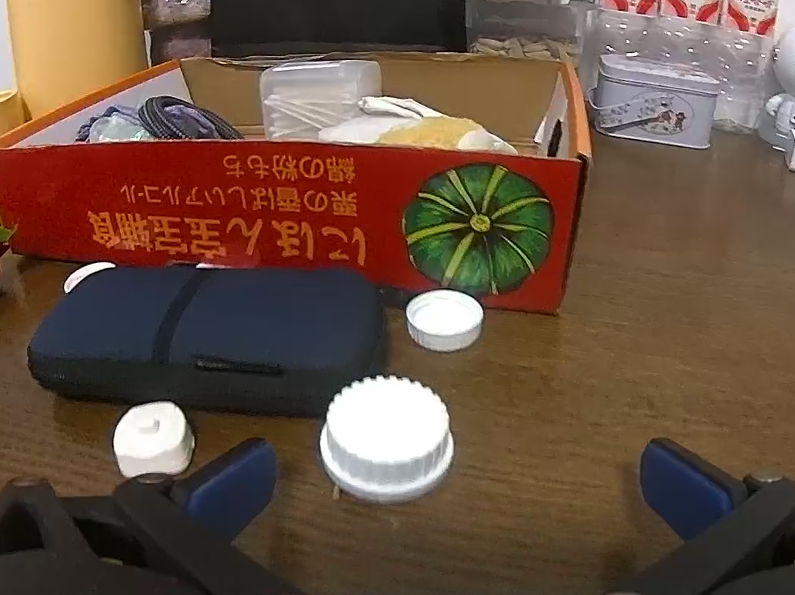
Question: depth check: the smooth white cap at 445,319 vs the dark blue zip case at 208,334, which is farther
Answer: the smooth white cap

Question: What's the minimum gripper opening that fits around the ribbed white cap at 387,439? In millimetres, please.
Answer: about 41 mm

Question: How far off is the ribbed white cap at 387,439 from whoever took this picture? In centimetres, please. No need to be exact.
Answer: about 16 cm

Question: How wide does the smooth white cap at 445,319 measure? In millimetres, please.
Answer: about 30 mm

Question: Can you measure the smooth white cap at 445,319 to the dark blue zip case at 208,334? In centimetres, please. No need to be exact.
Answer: about 9 cm

